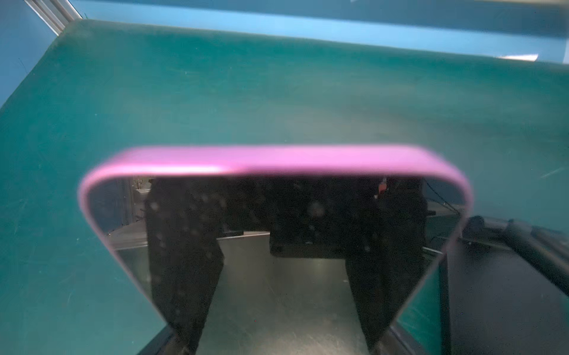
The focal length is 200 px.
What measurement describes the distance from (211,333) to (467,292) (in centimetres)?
17.5

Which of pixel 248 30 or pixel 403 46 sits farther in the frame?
pixel 248 30

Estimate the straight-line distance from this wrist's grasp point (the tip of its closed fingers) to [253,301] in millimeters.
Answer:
57

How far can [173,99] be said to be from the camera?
0.211m

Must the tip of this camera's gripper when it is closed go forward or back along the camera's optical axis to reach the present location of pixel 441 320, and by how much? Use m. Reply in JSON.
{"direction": "forward", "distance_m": 0.038}

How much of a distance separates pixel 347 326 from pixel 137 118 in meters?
0.258

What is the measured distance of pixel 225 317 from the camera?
141 millimetres

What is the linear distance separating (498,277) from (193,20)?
1.239ft

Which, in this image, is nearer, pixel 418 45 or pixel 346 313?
pixel 346 313

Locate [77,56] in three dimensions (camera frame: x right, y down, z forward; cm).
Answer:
(-25.3, -15.6, 24.8)

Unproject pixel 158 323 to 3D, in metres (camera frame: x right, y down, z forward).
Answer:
(-0.088, 0.090, 0.143)

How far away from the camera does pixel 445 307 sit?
0.439 ft

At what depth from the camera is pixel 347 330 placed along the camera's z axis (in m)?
0.134

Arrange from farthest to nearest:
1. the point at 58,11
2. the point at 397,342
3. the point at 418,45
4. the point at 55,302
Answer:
the point at 58,11
the point at 418,45
the point at 55,302
the point at 397,342

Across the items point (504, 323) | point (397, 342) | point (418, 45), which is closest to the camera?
point (397, 342)

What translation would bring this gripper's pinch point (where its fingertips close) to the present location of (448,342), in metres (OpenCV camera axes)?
(0.107, 0.041, 0.031)

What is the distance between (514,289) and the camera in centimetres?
12.9

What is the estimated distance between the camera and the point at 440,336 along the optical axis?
130mm

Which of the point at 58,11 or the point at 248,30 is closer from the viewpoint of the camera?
the point at 248,30

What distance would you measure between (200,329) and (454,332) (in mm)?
154

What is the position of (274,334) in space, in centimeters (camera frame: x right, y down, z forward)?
(-0.4, 9.3, 13.6)

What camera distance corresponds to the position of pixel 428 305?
13.7 centimetres

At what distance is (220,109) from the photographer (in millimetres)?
202

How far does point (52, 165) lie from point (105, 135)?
54 millimetres

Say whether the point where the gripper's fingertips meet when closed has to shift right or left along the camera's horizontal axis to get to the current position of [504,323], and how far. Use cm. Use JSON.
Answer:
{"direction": "right", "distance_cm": 14.0}

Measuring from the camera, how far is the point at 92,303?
0.149 meters

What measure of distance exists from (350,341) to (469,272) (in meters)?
0.093
